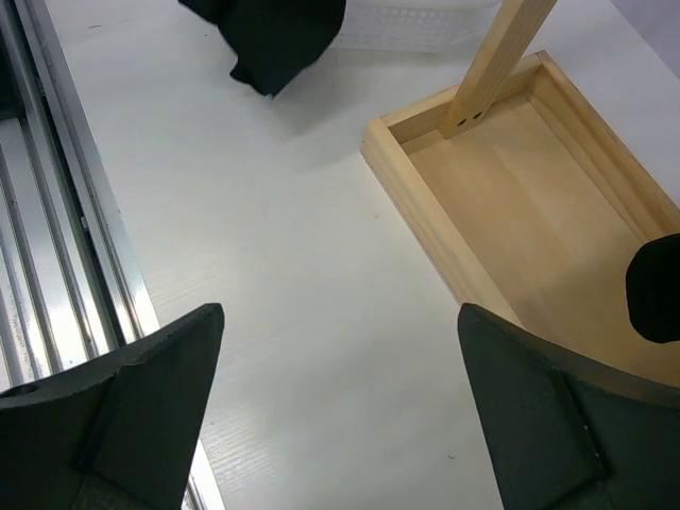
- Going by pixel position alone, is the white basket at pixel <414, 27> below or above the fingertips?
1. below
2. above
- 2
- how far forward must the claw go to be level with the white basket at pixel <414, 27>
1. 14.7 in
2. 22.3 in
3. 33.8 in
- 1
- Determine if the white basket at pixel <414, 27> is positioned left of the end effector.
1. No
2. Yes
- 1
